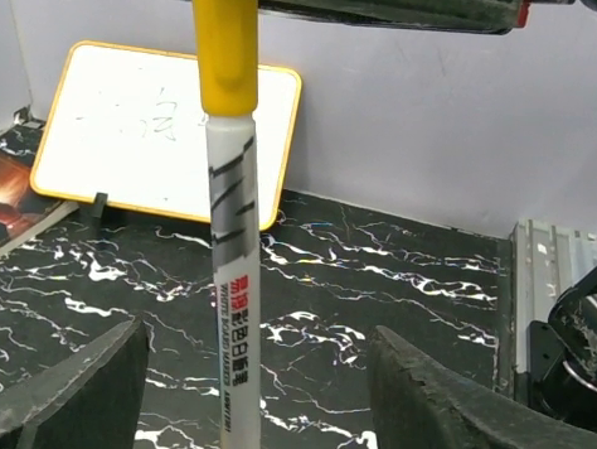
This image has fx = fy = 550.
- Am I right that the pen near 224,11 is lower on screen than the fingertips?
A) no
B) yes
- A
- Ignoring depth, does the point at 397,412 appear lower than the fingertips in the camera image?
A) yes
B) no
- A
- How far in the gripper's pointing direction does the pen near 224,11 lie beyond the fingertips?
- 0.9 cm
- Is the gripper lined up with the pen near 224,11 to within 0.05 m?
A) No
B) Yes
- A
